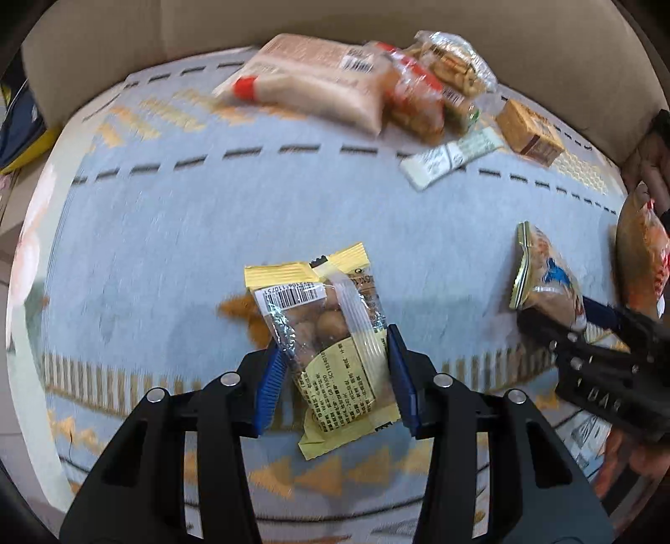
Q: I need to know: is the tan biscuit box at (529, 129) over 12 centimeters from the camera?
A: Yes
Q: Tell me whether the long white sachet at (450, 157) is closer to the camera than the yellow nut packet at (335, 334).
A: No
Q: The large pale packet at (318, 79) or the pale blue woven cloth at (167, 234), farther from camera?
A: The large pale packet
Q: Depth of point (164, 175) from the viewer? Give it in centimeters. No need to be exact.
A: 14 centimeters
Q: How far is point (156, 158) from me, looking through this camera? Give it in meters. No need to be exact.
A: 0.14 meters
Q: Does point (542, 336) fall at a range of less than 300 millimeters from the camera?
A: Yes
